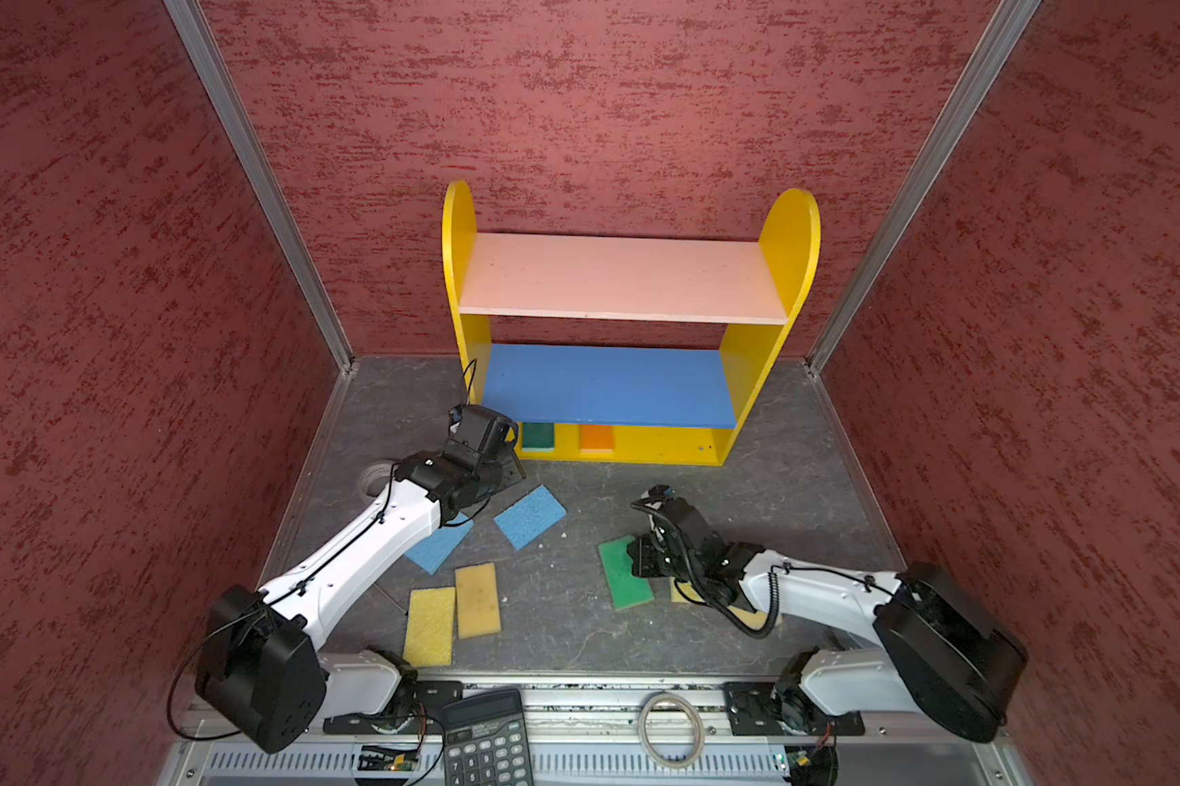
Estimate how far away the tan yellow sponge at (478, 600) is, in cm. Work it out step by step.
Edge pixels: (475, 565), (480, 636)
Actual span ≈ 11.6 cm
Span in the image = √((480 - 475)² + (636 - 565)²) = 71 px
Focal length ≈ 490 px
Distance from the camera = focal length · actual span / span in the image = 490 · 11.6 / 71 = 80.1 cm
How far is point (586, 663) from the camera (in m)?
0.797
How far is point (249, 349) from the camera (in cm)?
89.1
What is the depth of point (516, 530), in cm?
92.8
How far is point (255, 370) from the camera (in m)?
0.916
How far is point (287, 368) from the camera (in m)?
1.022
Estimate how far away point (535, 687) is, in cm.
78.4
